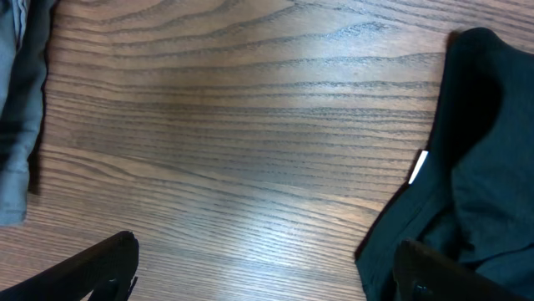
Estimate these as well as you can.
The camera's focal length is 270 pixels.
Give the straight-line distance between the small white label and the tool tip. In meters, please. 0.151
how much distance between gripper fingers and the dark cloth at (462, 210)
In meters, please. 0.183
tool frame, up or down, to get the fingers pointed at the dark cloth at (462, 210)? down
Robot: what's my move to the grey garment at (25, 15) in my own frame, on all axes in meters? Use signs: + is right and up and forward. (-0.120, +0.074, +0.079)
